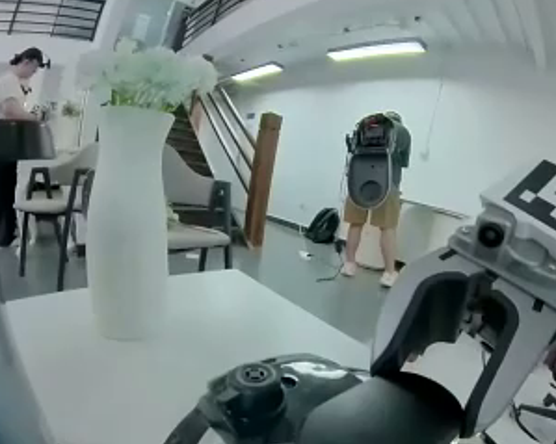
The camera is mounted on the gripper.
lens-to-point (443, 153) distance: 2.64 meters
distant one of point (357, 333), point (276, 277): point (276, 277)
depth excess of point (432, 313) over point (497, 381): 0.07 meters
